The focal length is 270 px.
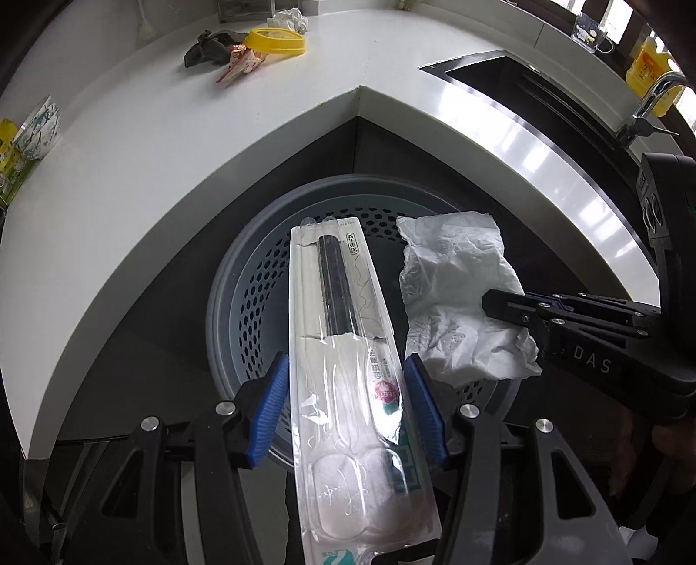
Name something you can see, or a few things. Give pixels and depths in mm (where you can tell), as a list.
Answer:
- grey perforated bin (244, 304): 225 mm
- long clear package (348, 360)
- white counter (152, 144): 158 mm

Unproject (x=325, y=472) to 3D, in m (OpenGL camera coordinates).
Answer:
(-0.009, -0.071, -0.087)

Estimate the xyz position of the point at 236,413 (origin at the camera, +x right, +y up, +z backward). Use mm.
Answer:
(-35, -39, -73)

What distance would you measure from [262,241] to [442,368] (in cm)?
17.4

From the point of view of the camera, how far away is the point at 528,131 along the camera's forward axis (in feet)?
0.614

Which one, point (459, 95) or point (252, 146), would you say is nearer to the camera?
point (252, 146)

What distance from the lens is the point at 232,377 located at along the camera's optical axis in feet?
0.581

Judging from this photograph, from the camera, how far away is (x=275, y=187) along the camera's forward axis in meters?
0.212

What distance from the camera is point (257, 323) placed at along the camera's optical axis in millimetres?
257

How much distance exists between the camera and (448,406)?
0.262 ft

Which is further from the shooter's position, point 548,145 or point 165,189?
point 548,145

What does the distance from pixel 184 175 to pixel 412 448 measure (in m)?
0.204

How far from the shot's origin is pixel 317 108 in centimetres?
17.5

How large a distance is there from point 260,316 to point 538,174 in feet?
0.964

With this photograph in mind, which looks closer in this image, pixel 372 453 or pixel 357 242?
pixel 372 453

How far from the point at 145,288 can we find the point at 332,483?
17.6 centimetres

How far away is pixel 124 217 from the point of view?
13.1 centimetres

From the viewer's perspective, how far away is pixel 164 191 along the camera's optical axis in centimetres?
13.9
